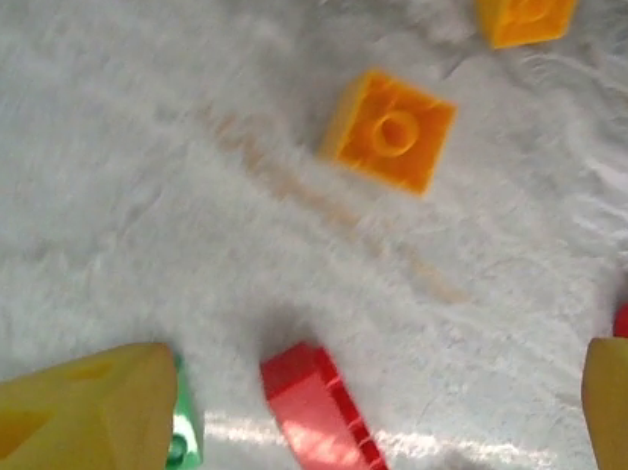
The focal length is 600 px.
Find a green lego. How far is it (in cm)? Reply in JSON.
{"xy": [184, 458], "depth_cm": 19.9}
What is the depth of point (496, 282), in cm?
24.0
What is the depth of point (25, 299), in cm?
19.9
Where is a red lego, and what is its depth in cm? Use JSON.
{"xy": [322, 425], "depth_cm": 19.3}
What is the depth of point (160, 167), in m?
0.21
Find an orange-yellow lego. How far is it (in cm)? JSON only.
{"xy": [389, 126], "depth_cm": 19.2}
